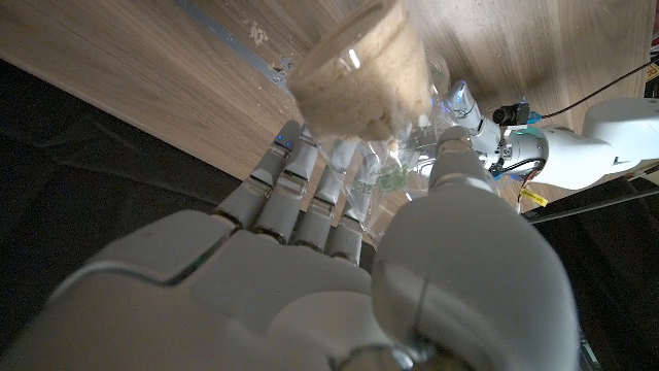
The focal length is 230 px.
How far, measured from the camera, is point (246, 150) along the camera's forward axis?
1.652 ft

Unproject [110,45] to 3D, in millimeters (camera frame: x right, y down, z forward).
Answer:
(-329, -201, 337)

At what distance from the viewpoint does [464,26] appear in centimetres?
33.8

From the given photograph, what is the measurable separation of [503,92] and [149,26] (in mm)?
583

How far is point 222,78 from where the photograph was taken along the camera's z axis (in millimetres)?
382

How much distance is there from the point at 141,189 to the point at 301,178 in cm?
44.9

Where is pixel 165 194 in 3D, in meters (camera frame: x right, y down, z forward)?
(-0.326, 0.001, 0.443)

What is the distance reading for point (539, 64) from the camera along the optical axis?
1.269 feet

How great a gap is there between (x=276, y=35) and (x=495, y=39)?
0.34m

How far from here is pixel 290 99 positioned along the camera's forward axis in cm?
41.5

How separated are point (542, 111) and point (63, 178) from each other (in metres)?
0.85

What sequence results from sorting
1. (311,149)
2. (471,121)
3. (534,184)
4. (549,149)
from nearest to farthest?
1. (311,149)
2. (471,121)
3. (549,149)
4. (534,184)

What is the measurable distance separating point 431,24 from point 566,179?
0.28 metres

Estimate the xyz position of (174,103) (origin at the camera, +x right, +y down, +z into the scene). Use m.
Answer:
(-0.286, -0.150, 0.411)

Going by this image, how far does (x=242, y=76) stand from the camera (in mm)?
381

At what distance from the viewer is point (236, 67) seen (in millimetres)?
369

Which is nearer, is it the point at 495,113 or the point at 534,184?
the point at 495,113

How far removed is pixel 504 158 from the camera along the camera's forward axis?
1.028ft

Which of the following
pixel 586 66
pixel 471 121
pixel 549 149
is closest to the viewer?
pixel 471 121

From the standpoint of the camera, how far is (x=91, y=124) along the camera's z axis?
1.338 feet

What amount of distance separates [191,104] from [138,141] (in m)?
0.14

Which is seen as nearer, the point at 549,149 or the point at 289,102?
the point at 549,149

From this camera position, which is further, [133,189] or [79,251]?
[133,189]
